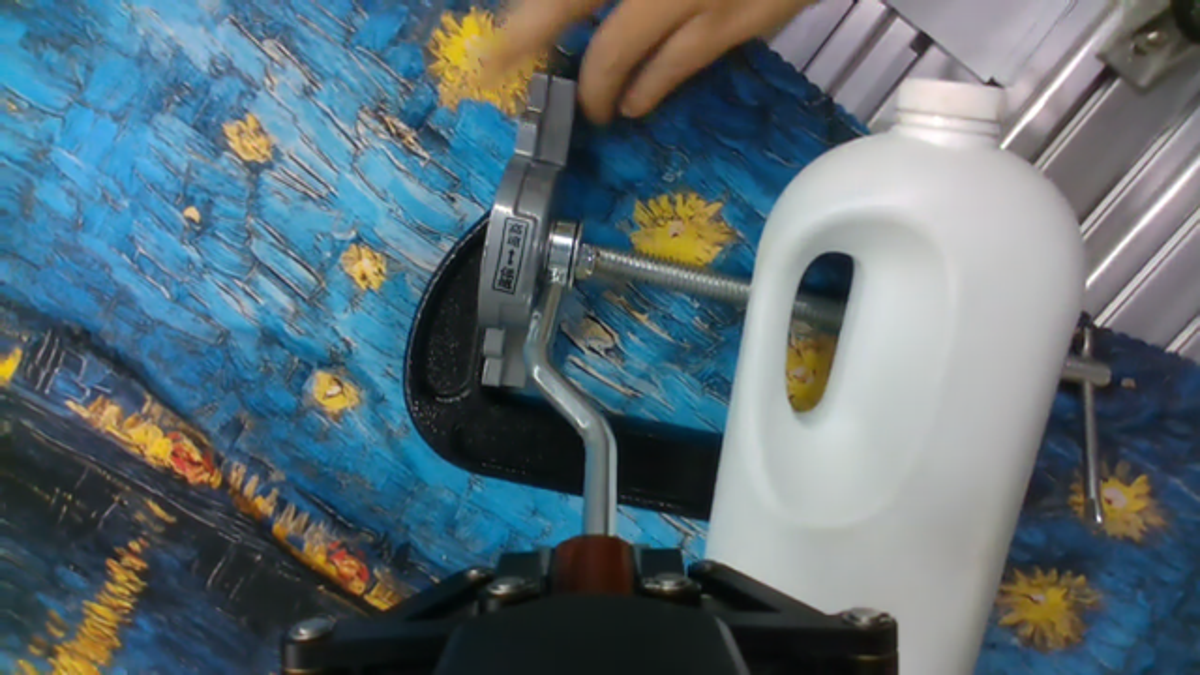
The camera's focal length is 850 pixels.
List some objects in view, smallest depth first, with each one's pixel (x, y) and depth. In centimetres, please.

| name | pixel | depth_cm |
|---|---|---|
| white plastic jug | [900, 494] | 33.1 |
| silver metal bracket | [518, 227] | 33.5 |

